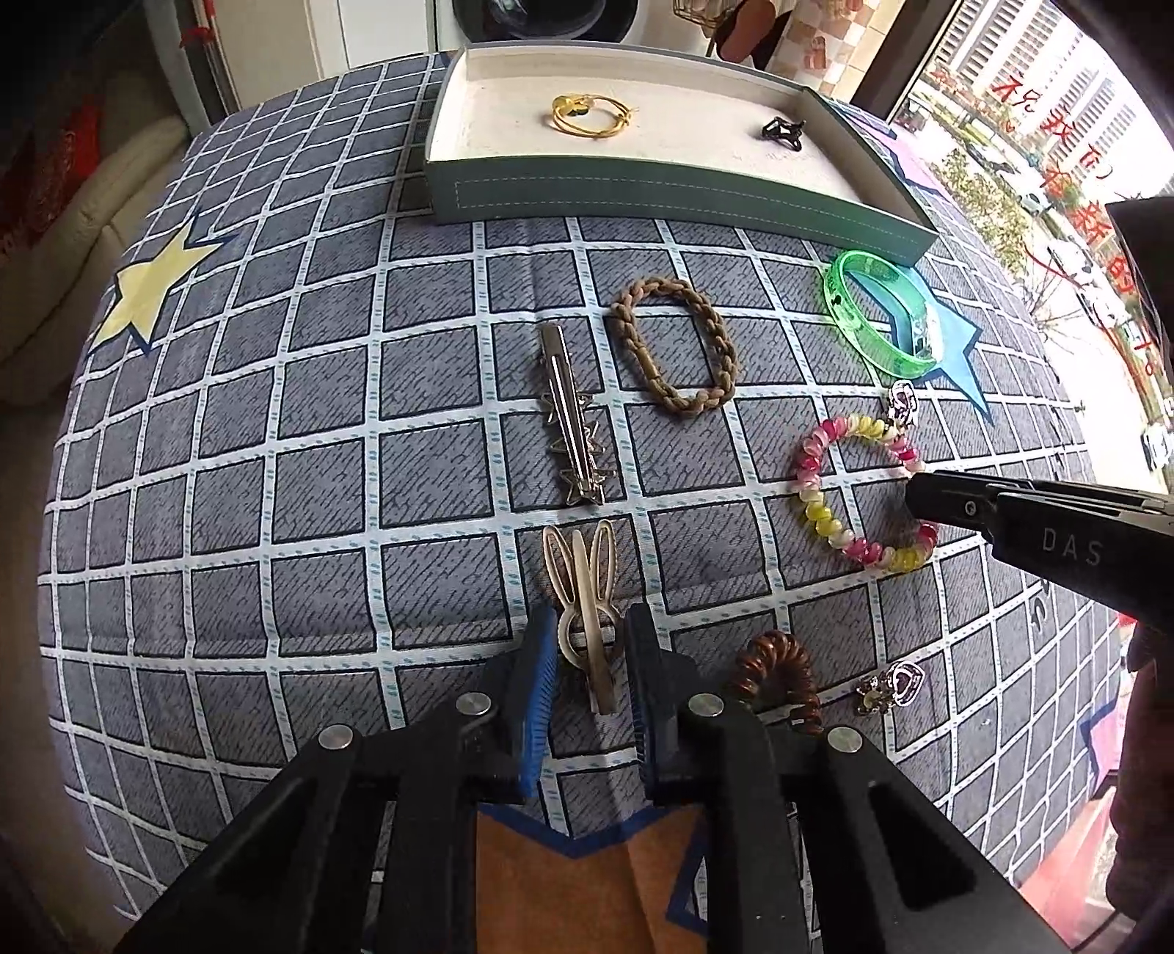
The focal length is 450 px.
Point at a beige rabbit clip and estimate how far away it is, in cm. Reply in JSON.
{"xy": [580, 577], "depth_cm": 13.0}
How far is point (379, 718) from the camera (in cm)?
11.7
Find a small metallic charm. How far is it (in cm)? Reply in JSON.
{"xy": [894, 687], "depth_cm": 13.7}
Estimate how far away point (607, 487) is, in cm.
14.5
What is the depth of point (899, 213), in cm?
19.7
